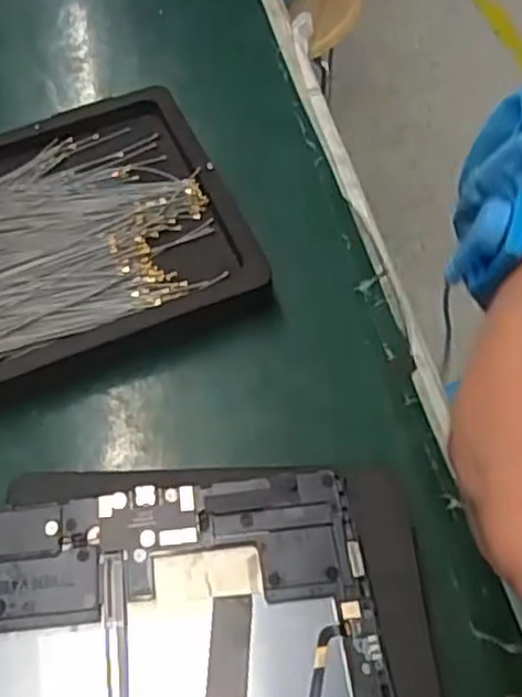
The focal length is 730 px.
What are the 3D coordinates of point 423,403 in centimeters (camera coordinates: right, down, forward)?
(6.9, 2.3, 33.0)

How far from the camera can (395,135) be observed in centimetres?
146.4

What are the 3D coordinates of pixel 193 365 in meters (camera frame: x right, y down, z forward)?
(-0.032, 0.007, 0.339)

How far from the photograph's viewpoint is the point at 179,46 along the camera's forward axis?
0.46m

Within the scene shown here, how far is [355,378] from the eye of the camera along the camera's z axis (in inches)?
13.23

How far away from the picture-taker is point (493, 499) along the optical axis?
204mm

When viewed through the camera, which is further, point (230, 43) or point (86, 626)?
point (230, 43)

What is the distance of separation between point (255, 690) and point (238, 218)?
212 mm

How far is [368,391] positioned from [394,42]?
5.247 feet

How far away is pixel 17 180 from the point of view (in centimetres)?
38.0

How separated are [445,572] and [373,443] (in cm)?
5.7

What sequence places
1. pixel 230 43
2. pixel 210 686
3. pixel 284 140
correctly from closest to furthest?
pixel 210 686
pixel 284 140
pixel 230 43

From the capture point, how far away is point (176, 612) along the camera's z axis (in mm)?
265

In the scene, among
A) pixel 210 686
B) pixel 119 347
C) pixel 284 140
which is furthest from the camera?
pixel 284 140

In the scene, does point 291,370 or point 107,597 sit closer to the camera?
point 107,597

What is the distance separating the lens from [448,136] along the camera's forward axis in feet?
4.89

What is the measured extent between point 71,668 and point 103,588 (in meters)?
0.03

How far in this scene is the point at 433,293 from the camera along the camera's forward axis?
1198 mm

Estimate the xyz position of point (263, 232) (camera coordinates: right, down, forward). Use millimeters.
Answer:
(0, -59, 368)

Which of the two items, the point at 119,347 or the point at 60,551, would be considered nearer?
the point at 60,551

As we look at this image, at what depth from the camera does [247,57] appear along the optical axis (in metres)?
0.45

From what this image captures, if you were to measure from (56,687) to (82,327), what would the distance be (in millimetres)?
148

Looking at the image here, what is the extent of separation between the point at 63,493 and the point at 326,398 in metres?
0.12
